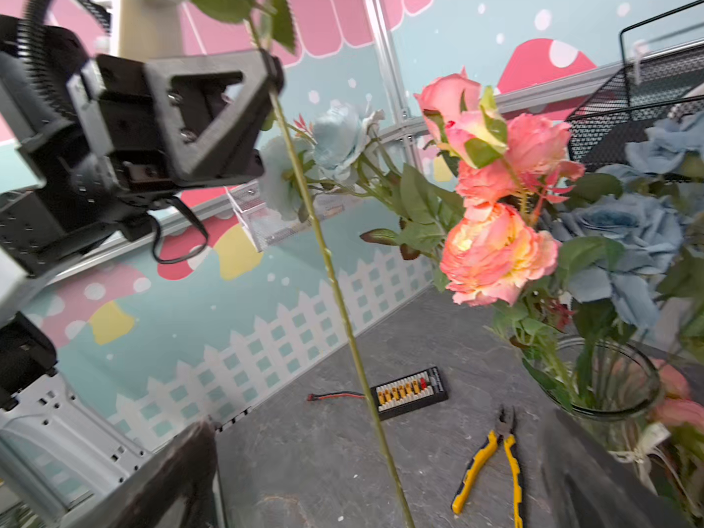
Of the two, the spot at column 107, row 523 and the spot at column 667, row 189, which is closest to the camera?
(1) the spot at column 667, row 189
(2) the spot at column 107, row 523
2
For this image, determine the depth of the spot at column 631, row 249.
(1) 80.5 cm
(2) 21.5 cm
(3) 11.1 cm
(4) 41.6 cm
2
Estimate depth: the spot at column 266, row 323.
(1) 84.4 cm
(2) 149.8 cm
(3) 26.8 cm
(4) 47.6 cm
1
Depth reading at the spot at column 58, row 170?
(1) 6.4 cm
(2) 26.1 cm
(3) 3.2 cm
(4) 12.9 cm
2
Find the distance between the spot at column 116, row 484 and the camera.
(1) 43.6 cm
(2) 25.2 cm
1
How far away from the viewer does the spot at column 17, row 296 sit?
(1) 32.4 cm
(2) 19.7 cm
1
